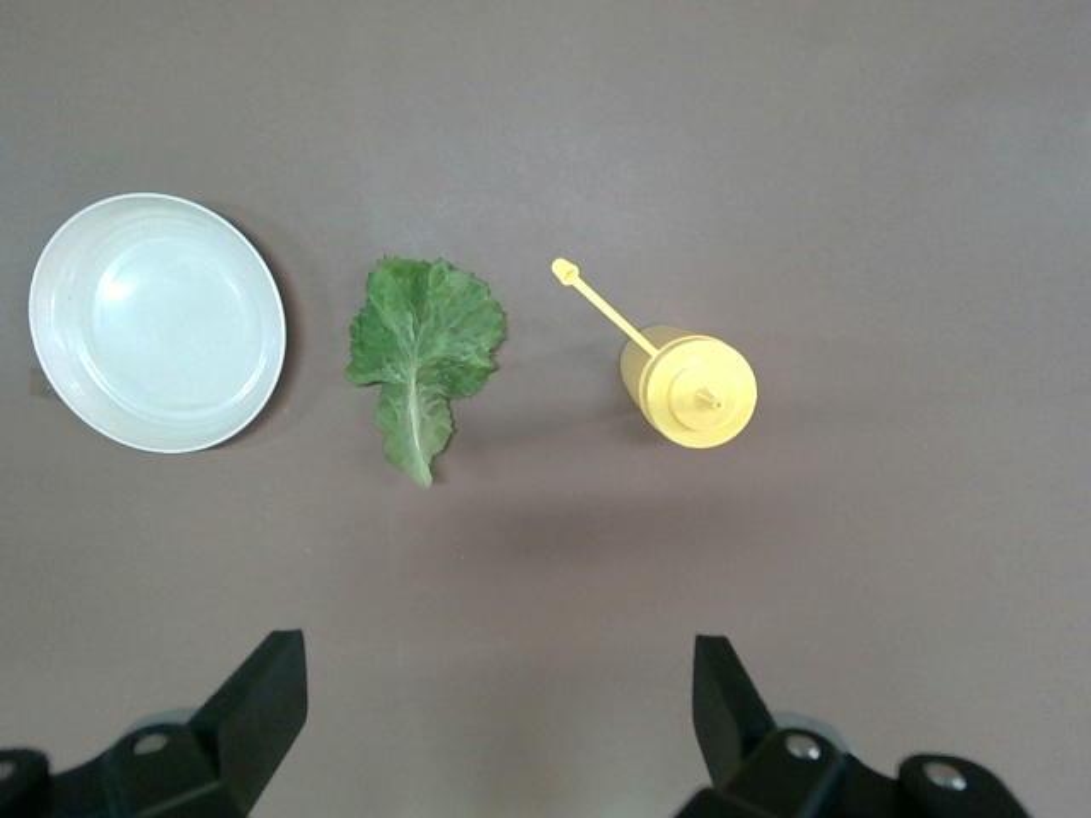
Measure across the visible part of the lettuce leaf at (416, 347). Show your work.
True size ≈ 13.8 cm
Edge pixels: (376, 420), (461, 270)
Size in pixels = sqrt((461 - 376)^2 + (420 - 270)^2) = 172 px
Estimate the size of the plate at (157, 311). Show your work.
True size ≈ 20.1 cm
Edge pixels: (62, 227), (253, 419)
Size in pixels = sqrt((253 - 62)^2 + (419 - 227)^2) = 271 px
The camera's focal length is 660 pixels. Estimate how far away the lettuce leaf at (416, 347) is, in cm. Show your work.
Distance from the camera = focal length * true size / size in pixels = 660 * 13.8 / 172 = 53.0 cm
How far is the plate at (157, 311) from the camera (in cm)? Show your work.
Distance from the camera = focal length * true size / size in pixels = 660 * 20.1 / 271 = 49.0 cm
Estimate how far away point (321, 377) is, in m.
0.534
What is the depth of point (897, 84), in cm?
48.6
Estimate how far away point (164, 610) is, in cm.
57.2
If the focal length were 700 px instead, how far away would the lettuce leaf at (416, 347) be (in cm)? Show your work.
Distance from the camera = focal length * true size / size in pixels = 700 * 13.8 / 172 = 56.2 cm
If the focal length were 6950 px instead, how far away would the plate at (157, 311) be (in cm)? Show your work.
Distance from the camera = focal length * true size / size in pixels = 6950 * 20.1 / 271 = 515.5 cm
